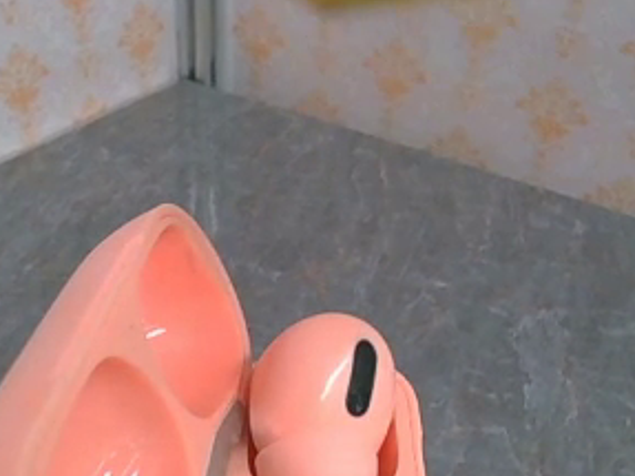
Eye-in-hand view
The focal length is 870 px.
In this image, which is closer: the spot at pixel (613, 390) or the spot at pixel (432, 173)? spot at pixel (613, 390)
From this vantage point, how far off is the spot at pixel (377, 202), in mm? 628
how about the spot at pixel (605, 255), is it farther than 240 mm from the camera Yes.
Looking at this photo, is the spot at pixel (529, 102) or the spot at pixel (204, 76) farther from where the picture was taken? spot at pixel (204, 76)
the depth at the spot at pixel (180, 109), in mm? 750
